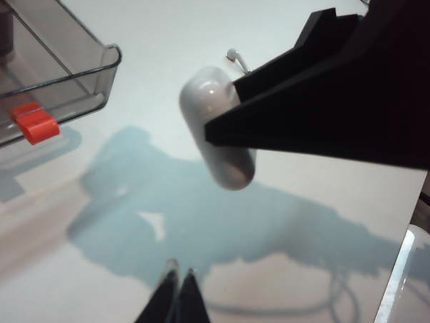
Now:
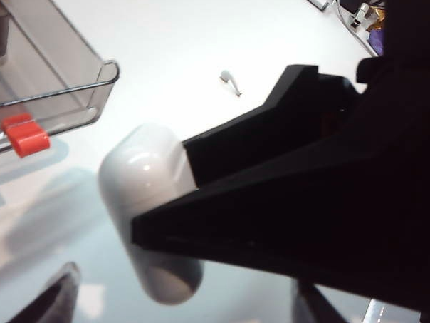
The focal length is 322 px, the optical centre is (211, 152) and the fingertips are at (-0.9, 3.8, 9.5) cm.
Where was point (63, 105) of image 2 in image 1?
[69, 93]
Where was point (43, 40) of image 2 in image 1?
[46, 33]
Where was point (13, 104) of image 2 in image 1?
[20, 93]
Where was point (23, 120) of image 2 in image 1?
[32, 109]
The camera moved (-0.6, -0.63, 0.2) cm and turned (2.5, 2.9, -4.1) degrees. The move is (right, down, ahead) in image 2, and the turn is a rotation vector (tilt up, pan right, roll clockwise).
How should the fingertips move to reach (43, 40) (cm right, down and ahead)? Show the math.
Same point in image 1: (46, 33)
Lens distortion: small
With the camera's turn undone = (46, 33) rotated by (-2.5, -2.9, 4.1) degrees = (36, 34)
Disparity in x = 36 - 43 = -7 px, too small to triangulate
Estimated depth ≈ 23.2 cm
Right of the camera = (x - centre x) · depth / focal length = (43 - 211) · 23.2 / 322 = -12.1 cm
Down from the camera = (y - centre y) · depth / focal length = (40 - 152) · 23.2 / 322 = -8.1 cm
From the fingertips = (right, down, depth) - fingertips = (-12.1, -8.1, 23.2) - (-0.9, 3.8, 9.5) = (-11.2, -11.9, 13.7) cm
Would the fingertips close on that exact spot? no
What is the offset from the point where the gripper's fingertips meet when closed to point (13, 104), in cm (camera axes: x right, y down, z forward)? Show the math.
Same point in image 1: (20, 93)
Lens distortion: small
With the camera's turn undone = (20, 93) rotated by (-2.5, -2.9, 4.1) degrees = (3, 91)
Disparity in y = 91 - 104 = -13 px
Pixels from centre = 91 - 152 = -61 px
Depth = (focal length · move down - pixels from centre · move ahead) / disparity = (322 · (-0.63) - (-61) · 0.2) / (-13) = (-202.86 - (-12.2)) / (-13) = -190.66 / (-13) = 14.7 cm
Right of the camera = (x - centre x) · depth / focal length = (13 - 211) · 14.7 / 322 = -9.0 cm
Down from the camera = (y - centre y) · depth / focal length = (104 - 152) · 14.7 / 322 = -2.2 cm
From the fingertips = (right, down, depth) - fingertips = (-9.0, -2.2, 14.7) - (-0.9, 3.8, 9.5) = (-8.1, -6.0, 5.2) cm
Would the fingertips close on that exact spot? no
